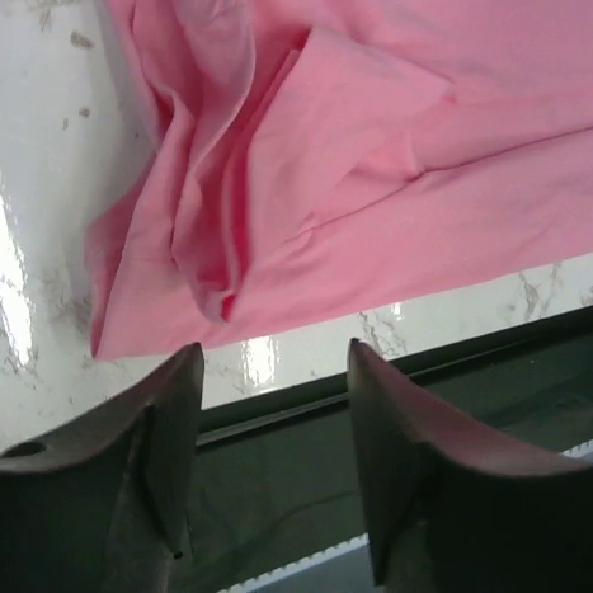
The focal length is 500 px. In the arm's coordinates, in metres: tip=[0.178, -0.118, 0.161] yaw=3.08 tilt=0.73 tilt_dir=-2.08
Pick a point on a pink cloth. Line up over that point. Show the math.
Pink cloth: at (382, 142)
Going straight down, the gripper lands at: (186, 272)
Offset right in the picture: about 0.129 m
Offset up in the picture: about 0.070 m
Picture right, in the arm's axes = (cos(yaw), sin(yaw)) = (cos(3.08), sin(3.08)) = (-0.998, 0.062)
Picture up, in the arm's axes = (-sin(yaw), cos(yaw)) = (-0.062, -0.998)
Move = offset right * picture right + offset up * picture up = 0.129 * (-0.998, 0.062) + 0.070 * (-0.062, -0.998) = (-0.133, -0.062) m
Goal = tip + move = (0.178, -0.118) + (-0.133, -0.062) = (0.045, -0.180) m
Distance to move = sqrt((-0.133)^2 + (-0.062)^2) = 0.147 m
Lined up before the move (within 0.02 m)? 0.147 >= 0.02, so no
